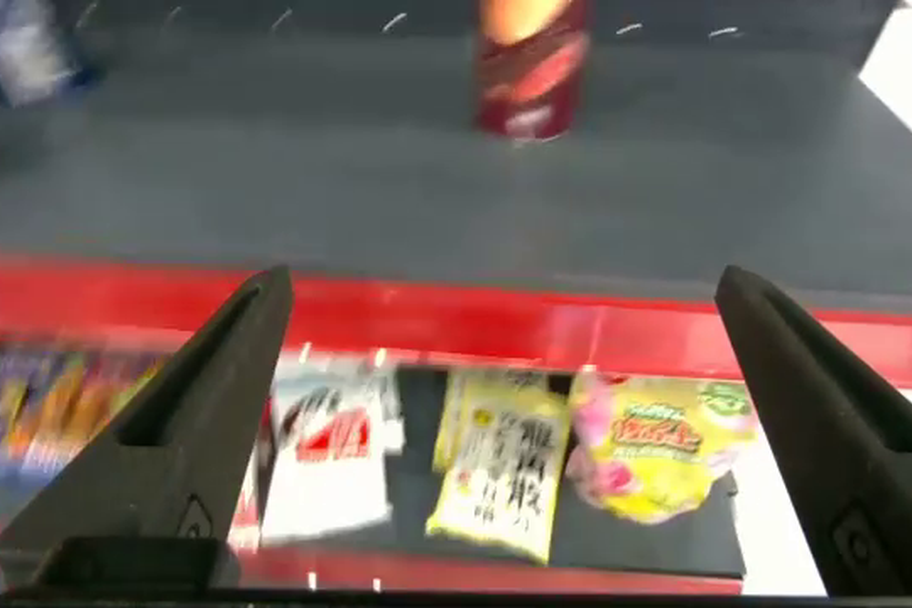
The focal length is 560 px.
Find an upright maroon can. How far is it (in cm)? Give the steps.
Location: (532, 76)
Opposite edges: (477, 70), (581, 70)
Size in the image = 581 - 477 = 104 px
Real size: about 6.3 cm
Depth = focal length * real size / size in the image = 560 * 6.3 / 104 = 33.9 cm
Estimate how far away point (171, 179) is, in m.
0.330
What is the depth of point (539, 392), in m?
0.701
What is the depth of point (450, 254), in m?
0.282
